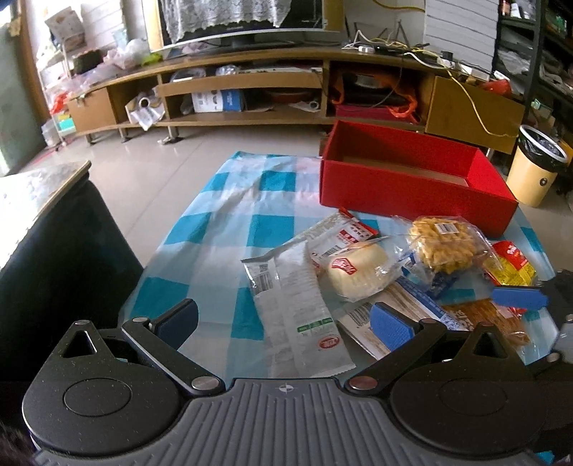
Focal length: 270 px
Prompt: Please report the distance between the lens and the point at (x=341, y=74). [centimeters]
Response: ~84.0cm

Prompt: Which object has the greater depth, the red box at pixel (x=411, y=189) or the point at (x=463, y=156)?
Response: the point at (x=463, y=156)

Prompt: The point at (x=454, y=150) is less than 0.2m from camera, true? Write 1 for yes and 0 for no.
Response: 0

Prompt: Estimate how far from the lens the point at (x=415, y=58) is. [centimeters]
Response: ~69.8cm

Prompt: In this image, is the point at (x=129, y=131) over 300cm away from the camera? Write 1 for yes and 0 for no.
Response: 0

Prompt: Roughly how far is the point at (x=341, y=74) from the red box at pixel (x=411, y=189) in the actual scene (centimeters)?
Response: ~77.4cm

